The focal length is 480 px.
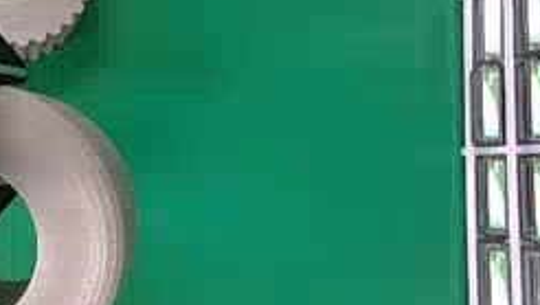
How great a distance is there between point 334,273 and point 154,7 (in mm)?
261

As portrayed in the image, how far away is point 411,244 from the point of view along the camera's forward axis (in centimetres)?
45.7

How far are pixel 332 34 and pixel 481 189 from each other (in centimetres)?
20.5

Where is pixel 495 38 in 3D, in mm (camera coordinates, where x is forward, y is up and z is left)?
(462, 107, -208)

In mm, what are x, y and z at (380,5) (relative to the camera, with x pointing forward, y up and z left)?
(452, 139, -103)

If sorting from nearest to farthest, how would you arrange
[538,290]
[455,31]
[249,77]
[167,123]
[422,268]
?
[167,123], [249,77], [538,290], [422,268], [455,31]

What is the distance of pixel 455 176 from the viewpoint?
1.605ft

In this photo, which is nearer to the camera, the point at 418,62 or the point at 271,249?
the point at 271,249

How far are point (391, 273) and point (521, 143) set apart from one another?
0.527 feet

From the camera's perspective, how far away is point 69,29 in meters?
0.268

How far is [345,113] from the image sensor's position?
427 millimetres

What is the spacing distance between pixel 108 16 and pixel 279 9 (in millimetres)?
145

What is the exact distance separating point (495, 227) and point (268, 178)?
22.2 centimetres

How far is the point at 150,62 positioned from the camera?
34.0cm

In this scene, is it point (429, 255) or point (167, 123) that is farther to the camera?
point (429, 255)

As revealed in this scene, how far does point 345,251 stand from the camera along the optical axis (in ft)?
1.375

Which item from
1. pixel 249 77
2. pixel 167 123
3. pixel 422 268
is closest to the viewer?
pixel 167 123

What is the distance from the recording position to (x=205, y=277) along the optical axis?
356 mm

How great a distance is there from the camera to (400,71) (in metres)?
0.461

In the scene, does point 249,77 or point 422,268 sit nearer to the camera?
point 249,77

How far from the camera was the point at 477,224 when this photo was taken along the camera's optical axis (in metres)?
0.475

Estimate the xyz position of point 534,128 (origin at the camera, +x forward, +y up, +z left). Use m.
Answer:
(0.430, 0.021, -0.224)

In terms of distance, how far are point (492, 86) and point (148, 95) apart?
1.048ft
